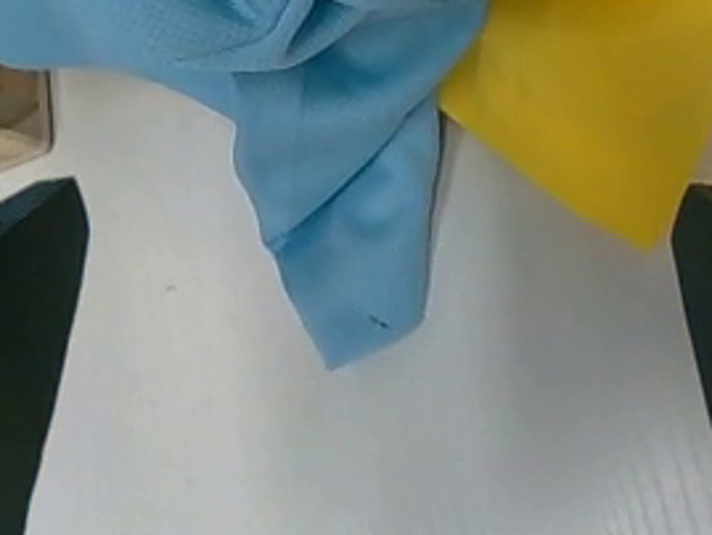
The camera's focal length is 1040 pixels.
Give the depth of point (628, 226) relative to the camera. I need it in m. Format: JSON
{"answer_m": 0.254}
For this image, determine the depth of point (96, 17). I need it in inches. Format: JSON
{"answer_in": 8.2}
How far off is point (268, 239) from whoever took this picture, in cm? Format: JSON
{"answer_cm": 30.0}
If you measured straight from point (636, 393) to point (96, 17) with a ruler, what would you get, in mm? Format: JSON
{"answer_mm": 156}
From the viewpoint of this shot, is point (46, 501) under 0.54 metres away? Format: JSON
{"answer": true}
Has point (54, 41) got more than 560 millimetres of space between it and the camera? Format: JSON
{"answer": false}
